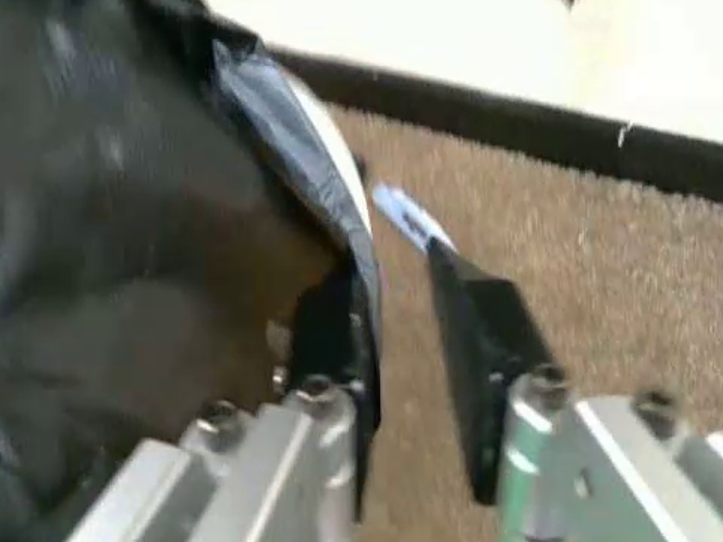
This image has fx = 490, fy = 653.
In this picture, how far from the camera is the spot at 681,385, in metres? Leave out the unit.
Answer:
0.364
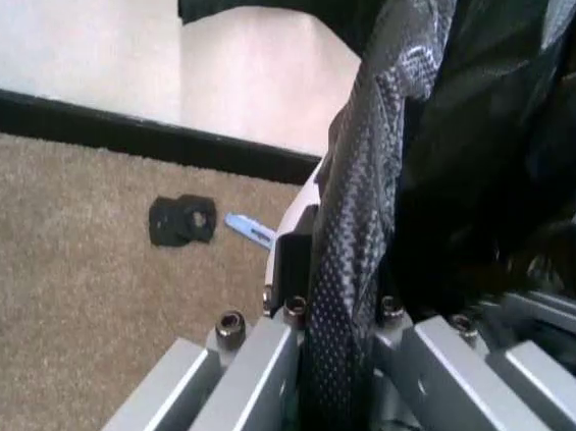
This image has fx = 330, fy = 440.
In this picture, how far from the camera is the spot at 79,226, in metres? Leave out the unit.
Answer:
0.413
